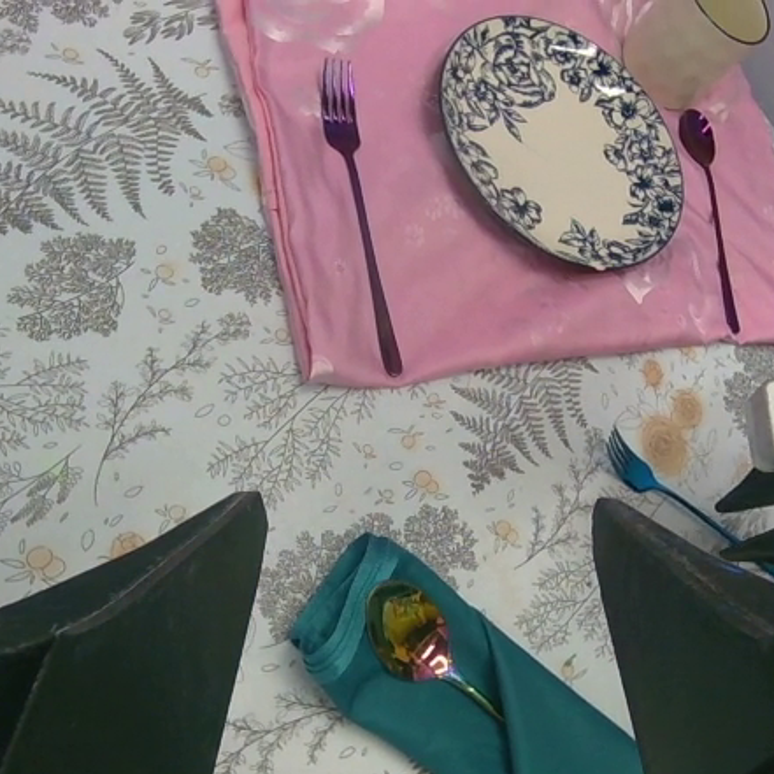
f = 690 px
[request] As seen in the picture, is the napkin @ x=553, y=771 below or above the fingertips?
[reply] below
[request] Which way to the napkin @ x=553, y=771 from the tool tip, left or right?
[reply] right
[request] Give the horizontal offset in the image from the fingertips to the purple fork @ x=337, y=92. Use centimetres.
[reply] left by 6.3cm
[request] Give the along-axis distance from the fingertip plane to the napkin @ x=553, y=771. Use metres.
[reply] 0.012m
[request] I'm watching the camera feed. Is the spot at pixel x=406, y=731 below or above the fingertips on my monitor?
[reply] below
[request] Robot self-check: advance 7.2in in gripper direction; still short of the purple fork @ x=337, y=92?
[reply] yes
